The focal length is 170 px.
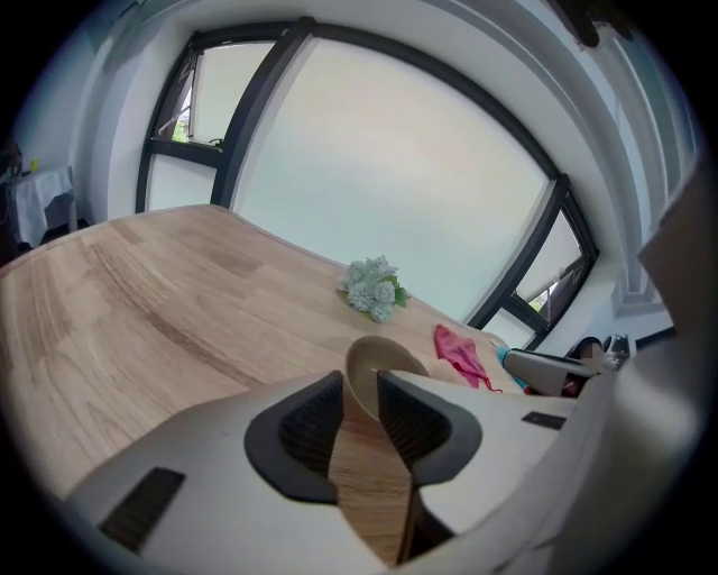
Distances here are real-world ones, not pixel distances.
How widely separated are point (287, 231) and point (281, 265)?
0.548 metres

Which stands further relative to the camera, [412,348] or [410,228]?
[410,228]

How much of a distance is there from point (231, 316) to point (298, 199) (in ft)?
2.345

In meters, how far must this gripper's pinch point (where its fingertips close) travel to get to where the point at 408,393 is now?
0.049

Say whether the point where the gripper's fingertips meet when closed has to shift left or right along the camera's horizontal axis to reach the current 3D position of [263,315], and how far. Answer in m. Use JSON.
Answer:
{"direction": "left", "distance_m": 0.137}

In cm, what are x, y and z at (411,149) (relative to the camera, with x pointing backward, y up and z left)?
(-62.5, 60.5, -23.9)

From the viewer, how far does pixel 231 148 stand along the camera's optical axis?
1.745 ft

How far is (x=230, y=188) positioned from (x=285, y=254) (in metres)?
0.654

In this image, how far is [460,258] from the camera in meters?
0.840

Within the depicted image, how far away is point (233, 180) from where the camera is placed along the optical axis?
2.096 ft

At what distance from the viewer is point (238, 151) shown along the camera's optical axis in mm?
557

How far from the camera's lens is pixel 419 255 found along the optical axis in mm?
839

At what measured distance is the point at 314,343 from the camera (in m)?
0.215

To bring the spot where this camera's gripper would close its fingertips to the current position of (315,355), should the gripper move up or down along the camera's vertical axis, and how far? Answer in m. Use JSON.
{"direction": "down", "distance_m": 0.036}

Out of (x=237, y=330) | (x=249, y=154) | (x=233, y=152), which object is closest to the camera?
(x=237, y=330)

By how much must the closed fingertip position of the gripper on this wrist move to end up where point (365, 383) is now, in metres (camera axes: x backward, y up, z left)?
(-0.079, -0.068, -0.001)

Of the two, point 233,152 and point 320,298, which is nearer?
point 320,298

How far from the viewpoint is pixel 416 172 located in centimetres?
66.8

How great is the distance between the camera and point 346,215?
0.761 m

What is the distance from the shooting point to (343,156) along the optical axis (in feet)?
2.121

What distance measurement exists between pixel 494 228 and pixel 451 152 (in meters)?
0.463

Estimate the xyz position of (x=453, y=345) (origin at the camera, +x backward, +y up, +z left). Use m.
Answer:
(-0.353, -0.144, -0.225)

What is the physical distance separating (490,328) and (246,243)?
1472 millimetres

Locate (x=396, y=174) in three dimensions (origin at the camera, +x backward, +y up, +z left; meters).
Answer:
(-0.676, 0.495, -0.174)

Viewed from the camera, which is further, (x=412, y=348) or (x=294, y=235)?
(x=294, y=235)

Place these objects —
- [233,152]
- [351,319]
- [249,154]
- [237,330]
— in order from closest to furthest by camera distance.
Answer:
[237,330], [351,319], [233,152], [249,154]

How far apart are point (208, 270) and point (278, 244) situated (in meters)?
0.221
